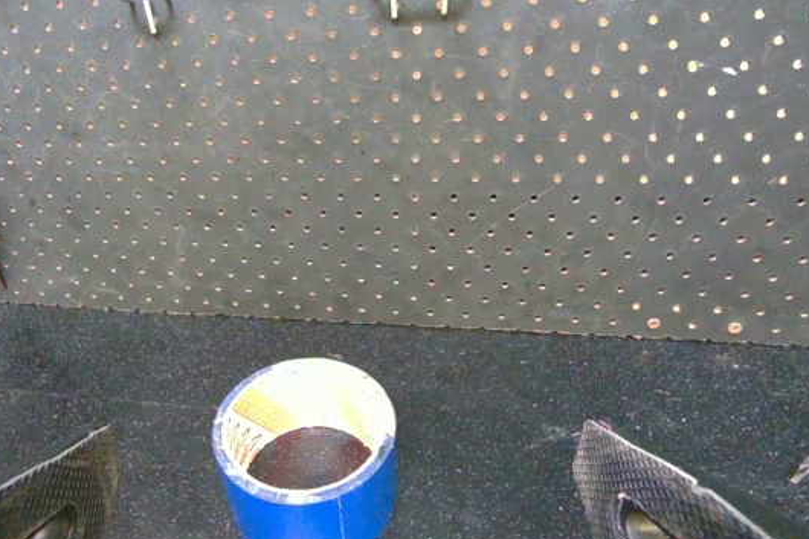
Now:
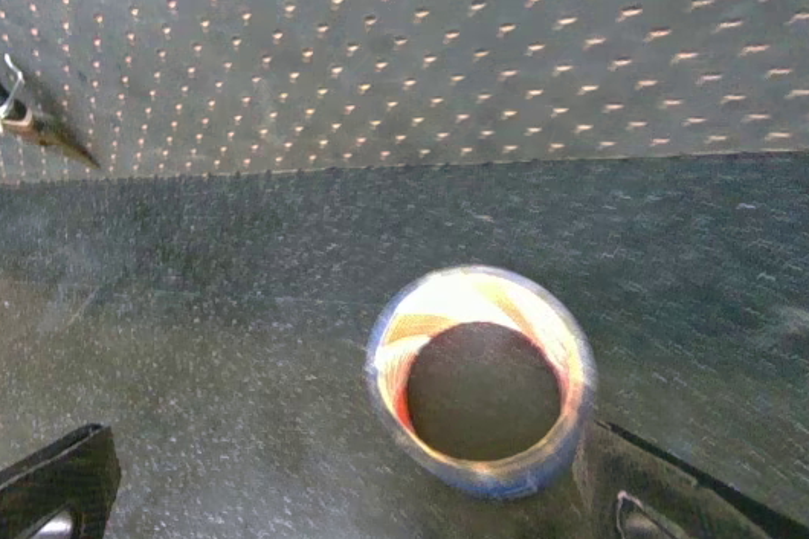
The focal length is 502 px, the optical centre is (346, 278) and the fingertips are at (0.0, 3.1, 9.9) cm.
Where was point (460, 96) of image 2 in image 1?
[326, 262]
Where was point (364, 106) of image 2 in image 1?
[255, 260]
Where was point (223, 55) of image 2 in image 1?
[156, 204]
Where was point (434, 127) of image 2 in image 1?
[306, 286]
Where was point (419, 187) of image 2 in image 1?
[288, 333]
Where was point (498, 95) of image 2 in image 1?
[353, 264]
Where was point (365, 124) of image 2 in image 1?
[254, 276]
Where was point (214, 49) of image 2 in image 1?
[151, 199]
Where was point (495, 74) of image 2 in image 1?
[351, 247]
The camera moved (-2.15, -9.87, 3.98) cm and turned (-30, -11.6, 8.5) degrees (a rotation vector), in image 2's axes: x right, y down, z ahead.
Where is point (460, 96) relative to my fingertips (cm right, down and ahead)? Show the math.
Same point in image 1: (326, 262)
Lens distortion: small
With the camera's turn undone = (326, 262) rotated by (30, 11.6, -8.5) degrees = (411, -40)
Parallax in y = -40 − 96 = -136 px
Pixels from centre = -40 − 278 = -318 px
Depth = (focal length × move down − pixels from centre × move ahead) ÷ parallax = (502 × (-9.87) − (-318) × 3.98) ÷ (-136) = (-4954.74 − (-1265.64)) ÷ (-136) = -3689.1 ÷ (-136) = 27.1 cm
Right of the camera = (x − centre x) × depth ÷ focal length = (460 − 346) × 27.1 ÷ 502 = 6.2 cm
Down from the camera = (y − centre y) × depth ÷ focal length = (96 − 278) × 27.1 ÷ 502 = -9.8 cm
Offset = (right, down, depth) − fingertips = (6.2, -9.8, 27.1) − (0.0, 3.1, 9.9) = (6.2, -12.9, 17.2) cm
Between the fingers? no
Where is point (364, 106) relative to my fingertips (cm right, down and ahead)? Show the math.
Same point in image 1: (255, 260)
Lens distortion: small
With the camera's turn undone = (255, 260) rotated by (30, 11.6, -8.5) degrees = (329, -24)
Parallax in y = -24 − 106 = -130 px
Pixels from centre = -24 − 278 = -302 px
Depth = (focal length × move down − pixels from centre × move ahead) ÷ parallax = (502 × (-9.87) − (-302) × 3.98) ÷ (-130) = (-4954.74 − (-1201.96)) ÷ (-130) = -3752.78 ÷ (-130) = 28.9 cm
Right of the camera = (x − centre x) × depth ÷ focal length = (364 − 346) × 28.9 ÷ 502 = 1.0 cm
Down from the camera = (y − centre y) × depth ÷ focal length = (106 − 278) × 28.9 ÷ 502 = -9.9 cm
Offset = (right, down, depth) − fingertips = (1.0, -9.9, 28.9) − (0.0, 3.1, 9.9) = (1.0, -13.0, 19.0) cm
Between the fingers? no
